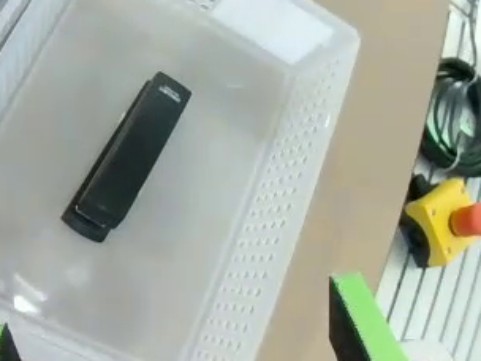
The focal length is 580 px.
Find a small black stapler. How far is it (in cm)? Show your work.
Location: (127, 155)
Edge pixels: (81, 235), (176, 81)
Size in pixels = √((176 - 81)² + (235 - 81)²) = 181 px
True size ≈ 12.0 cm
Depth = focal length · true size / size in pixels = 580 · 12.0 / 181 = 38.5 cm
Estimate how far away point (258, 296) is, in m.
0.345
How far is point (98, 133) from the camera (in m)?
0.402
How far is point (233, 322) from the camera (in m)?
0.354
